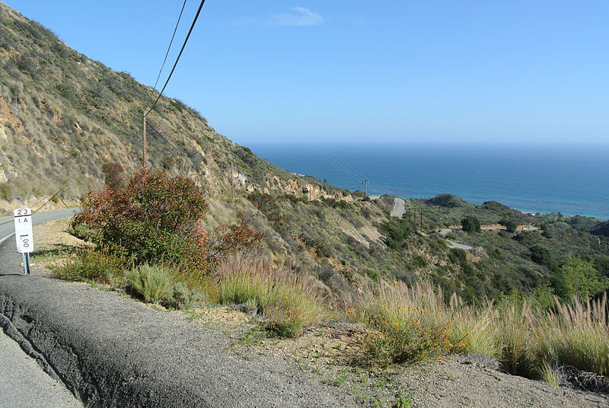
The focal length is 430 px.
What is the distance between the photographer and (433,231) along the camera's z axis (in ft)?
230

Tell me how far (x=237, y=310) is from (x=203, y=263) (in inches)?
95.4

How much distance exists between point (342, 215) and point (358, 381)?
41.5 meters

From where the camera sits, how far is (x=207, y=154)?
49906mm

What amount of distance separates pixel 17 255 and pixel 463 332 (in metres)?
9.52

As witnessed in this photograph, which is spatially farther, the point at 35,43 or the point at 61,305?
the point at 35,43

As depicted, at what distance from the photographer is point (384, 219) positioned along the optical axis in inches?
2122

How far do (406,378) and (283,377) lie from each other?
1.22 metres

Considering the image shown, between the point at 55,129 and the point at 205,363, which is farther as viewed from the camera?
the point at 55,129

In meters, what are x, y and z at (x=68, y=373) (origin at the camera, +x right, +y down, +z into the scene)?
(-2.49, 1.78, 4.54)

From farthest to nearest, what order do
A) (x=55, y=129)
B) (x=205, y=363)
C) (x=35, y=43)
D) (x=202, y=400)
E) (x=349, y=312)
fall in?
(x=35, y=43) > (x=55, y=129) > (x=349, y=312) > (x=205, y=363) > (x=202, y=400)

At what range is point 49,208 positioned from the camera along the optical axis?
2117 centimetres

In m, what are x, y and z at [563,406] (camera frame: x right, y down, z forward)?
(2.32, 1.81, 3.85)

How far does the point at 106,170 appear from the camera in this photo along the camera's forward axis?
100 ft

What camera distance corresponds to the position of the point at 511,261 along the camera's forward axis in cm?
4991

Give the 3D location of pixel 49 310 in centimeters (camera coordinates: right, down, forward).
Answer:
(-346, 145, 584)

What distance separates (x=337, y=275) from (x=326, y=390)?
60.5 feet

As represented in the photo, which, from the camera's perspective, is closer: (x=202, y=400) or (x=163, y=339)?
(x=202, y=400)

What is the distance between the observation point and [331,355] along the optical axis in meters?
4.96

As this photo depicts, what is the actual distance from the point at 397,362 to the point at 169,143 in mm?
41657

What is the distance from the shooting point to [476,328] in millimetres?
5648

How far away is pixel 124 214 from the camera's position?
910 cm

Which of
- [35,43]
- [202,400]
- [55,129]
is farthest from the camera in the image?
[35,43]
